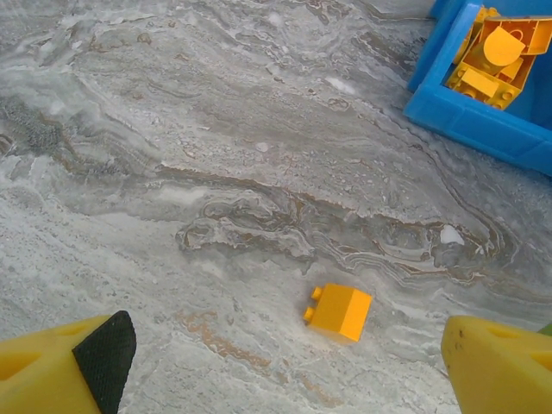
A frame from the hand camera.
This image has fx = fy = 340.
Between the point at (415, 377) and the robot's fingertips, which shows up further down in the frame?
the point at (415, 377)
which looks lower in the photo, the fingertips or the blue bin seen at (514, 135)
the fingertips
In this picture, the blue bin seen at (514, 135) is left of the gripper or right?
right
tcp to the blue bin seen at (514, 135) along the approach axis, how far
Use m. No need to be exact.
0.22
